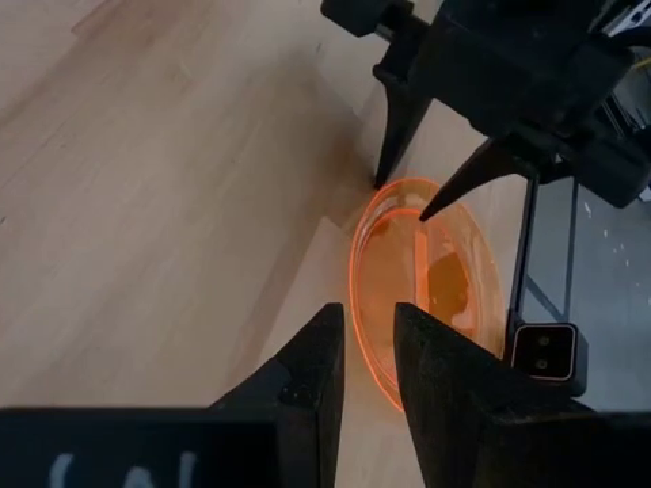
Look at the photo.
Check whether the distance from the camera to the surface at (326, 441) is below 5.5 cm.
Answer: no
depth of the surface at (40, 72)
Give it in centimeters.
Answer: 17.3 cm
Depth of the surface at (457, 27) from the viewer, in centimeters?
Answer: 16.1 cm
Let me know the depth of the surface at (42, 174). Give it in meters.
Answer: 0.166 m
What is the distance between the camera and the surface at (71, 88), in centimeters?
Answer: 17.9 cm
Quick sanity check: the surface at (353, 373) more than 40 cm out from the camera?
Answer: no
